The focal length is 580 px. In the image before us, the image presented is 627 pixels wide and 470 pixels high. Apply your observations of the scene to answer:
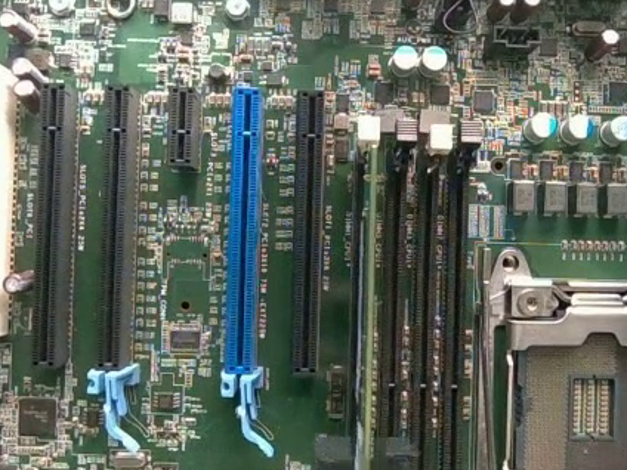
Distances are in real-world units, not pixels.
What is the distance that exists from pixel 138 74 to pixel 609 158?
161 millimetres

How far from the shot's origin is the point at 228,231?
18.8 centimetres

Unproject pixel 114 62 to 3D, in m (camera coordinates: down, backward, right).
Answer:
(-0.058, -0.197, -0.066)

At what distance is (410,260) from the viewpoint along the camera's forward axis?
19.2 centimetres

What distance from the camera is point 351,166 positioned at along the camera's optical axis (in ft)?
0.636

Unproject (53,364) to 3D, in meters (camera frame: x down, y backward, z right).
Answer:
(0.040, -0.184, -0.081)

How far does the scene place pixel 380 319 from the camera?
0.629 ft

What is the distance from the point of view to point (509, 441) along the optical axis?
0.605 feet

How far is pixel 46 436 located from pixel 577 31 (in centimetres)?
22.3

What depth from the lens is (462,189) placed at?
19.0 centimetres

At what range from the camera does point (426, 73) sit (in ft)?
0.625

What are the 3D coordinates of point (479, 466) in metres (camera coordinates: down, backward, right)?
(0.076, -0.189, 0.055)

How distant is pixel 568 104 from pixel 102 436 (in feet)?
0.628

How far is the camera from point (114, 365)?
0.605 ft

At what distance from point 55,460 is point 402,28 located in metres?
0.184

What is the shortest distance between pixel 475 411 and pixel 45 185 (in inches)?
6.19

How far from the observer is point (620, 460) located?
18.7 centimetres

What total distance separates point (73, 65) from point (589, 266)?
0.608 feet
